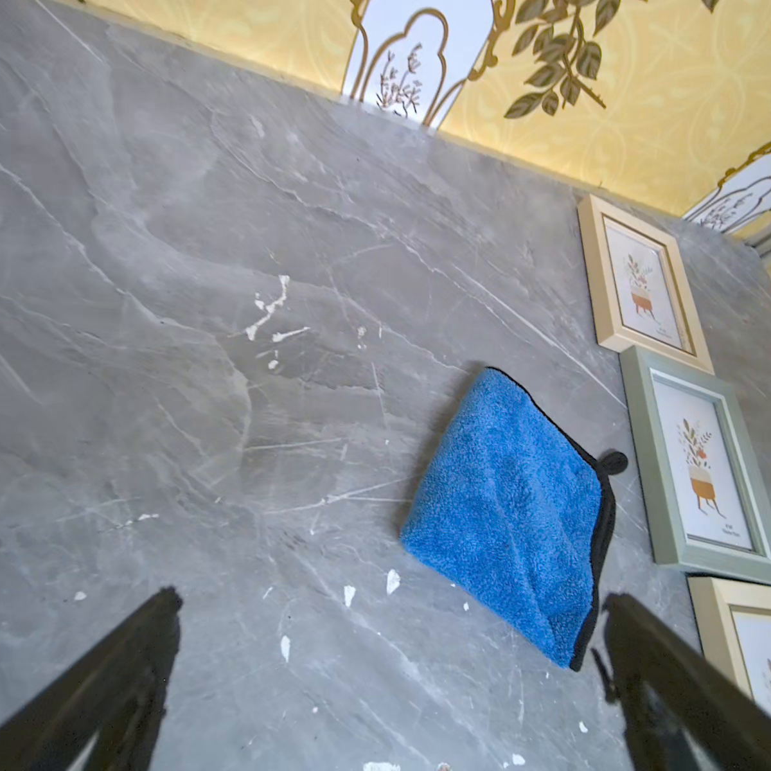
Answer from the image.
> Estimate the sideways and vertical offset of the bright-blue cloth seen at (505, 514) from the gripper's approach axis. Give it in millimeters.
Aligning the claw with the bright-blue cloth seen at (505, 514) in the tool frame takes 86 mm to the right and 126 mm down.
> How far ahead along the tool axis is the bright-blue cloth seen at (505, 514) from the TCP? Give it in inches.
The bright-blue cloth seen at (505, 514) is 6.4 in ahead.
